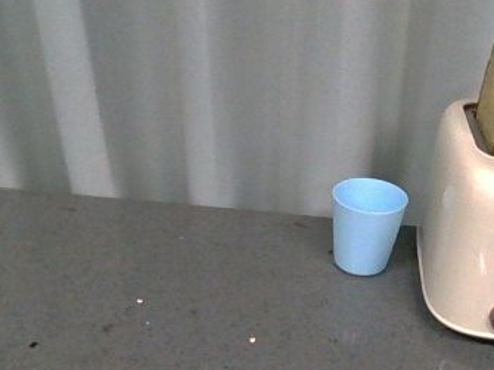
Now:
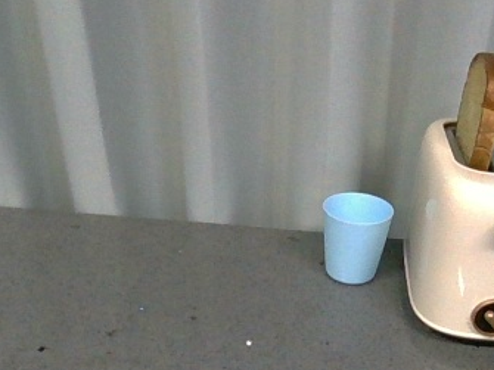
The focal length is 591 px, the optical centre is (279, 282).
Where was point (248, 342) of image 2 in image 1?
[252, 339]
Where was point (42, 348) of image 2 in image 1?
[33, 344]
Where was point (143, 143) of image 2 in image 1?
[143, 122]
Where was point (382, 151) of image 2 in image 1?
[396, 133]
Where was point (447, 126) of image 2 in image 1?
[467, 107]
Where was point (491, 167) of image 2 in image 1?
out of view
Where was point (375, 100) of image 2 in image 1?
[389, 79]
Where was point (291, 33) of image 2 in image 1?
[300, 5]
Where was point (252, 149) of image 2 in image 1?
[258, 130]
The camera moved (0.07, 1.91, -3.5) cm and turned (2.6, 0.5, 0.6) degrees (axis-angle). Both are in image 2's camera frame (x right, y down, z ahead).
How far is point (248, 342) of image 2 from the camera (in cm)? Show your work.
Match in image 1: (252, 339)
Lens distortion: small
Corrected for the turn = (252, 339) rotated by (-2.6, -0.5, -0.6) degrees = (247, 367)
Parallax in y = 367 - 342 = 25 px
Pixels from centre = 367 - 282 = 85 px
Depth = (focal length · move down - pixels from centre · move ahead) / parallax = (591 · 1.91 - 85 · (-3.5)) / 25 = (1128.81 - (-297.5)) / 25 = 1426.31 / 25 = 57.1 cm
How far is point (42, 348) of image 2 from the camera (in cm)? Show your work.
Match in image 1: (33, 344)
Lens distortion: small
Corrected for the turn = (33, 344) rotated by (-2.6, -0.5, -0.6) degrees = (26, 374)
Parallax in y = 374 - 348 = 26 px
Pixels from centre = 374 - 282 = 92 px
Depth = (focal length · move down - pixels from centre · move ahead) / parallax = (591 · 1.91 - 92 · (-3.5)) / 26 = (1128.81 - (-322)) / 26 = 1450.81 / 26 = 55.8 cm
